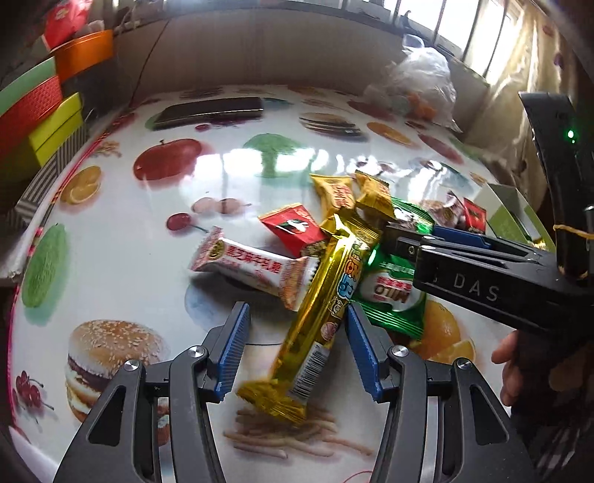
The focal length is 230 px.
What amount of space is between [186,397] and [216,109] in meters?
0.347

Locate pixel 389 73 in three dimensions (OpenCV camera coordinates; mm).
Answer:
(203, -381, 354)

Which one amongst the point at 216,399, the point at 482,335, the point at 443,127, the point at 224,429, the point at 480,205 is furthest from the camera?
the point at 443,127

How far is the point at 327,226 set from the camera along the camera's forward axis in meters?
0.152

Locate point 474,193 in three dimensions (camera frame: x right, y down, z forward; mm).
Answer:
(273, -85, 262)

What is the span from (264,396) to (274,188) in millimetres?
161

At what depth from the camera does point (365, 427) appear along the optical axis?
0.097 meters

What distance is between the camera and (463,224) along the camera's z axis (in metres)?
0.188

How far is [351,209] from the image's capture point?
161mm

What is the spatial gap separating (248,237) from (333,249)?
0.215 feet

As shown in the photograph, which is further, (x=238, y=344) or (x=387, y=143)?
(x=387, y=143)

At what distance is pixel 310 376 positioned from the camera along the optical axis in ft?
0.328

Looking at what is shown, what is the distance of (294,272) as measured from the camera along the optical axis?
0.130m

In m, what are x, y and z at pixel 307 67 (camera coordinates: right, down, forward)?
(0.027, -0.425, 0.408)

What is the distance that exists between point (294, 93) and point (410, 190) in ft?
1.025

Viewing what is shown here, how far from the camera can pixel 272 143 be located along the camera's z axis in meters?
0.241

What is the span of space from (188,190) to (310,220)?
0.113m

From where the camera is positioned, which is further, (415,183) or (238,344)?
(415,183)

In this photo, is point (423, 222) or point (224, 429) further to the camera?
point (423, 222)

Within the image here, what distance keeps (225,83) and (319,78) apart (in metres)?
0.222

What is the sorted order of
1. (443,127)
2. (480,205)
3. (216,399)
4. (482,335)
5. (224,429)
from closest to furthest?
(216,399) → (224,429) → (482,335) → (480,205) → (443,127)

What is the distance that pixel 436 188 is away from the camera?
0.796 feet

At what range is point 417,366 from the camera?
65mm
